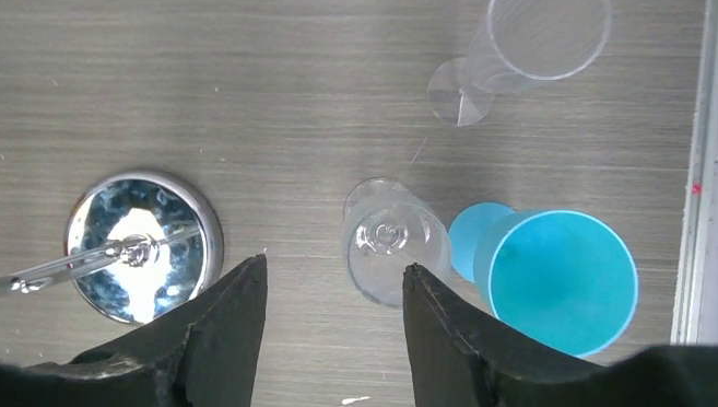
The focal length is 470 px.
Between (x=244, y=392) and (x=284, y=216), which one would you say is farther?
(x=284, y=216)

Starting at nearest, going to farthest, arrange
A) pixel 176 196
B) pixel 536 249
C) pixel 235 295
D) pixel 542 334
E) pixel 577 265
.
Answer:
1. pixel 235 295
2. pixel 542 334
3. pixel 577 265
4. pixel 536 249
5. pixel 176 196

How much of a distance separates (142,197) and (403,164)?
0.24 m

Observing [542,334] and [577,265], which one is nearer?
[542,334]

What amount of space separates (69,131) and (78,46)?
79mm

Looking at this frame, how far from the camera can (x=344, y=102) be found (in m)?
0.43

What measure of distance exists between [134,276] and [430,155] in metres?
0.29

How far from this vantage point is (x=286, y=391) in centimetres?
44.4

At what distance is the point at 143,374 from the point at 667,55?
1.615 feet

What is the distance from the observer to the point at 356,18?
42.5cm

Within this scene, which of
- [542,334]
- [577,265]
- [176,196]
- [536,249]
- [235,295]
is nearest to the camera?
[235,295]

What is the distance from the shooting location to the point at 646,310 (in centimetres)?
43.5

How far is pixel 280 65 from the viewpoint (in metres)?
0.43

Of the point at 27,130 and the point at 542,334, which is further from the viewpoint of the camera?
the point at 27,130

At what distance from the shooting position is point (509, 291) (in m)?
0.34

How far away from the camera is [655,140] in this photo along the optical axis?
0.43 metres

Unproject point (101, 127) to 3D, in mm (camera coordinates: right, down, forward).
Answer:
(-242, -71, 434)

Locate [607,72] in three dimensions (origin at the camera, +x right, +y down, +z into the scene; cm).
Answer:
(21.7, -11.4, 42.3)

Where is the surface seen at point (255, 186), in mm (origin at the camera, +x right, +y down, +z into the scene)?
(-96, -15, 434)

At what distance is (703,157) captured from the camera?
1.396ft

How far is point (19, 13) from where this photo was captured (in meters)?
0.43

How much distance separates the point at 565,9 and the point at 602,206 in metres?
0.25

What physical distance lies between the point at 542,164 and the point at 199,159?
0.31 meters
